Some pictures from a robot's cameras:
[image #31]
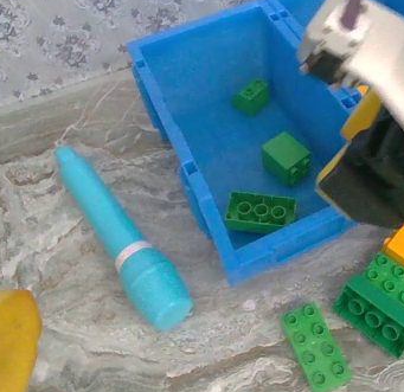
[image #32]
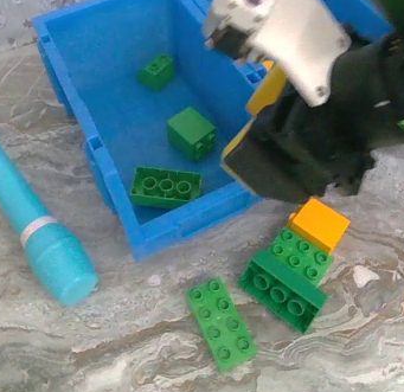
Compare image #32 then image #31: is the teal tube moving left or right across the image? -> right
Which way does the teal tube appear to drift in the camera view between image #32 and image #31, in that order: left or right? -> right
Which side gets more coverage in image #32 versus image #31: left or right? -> right
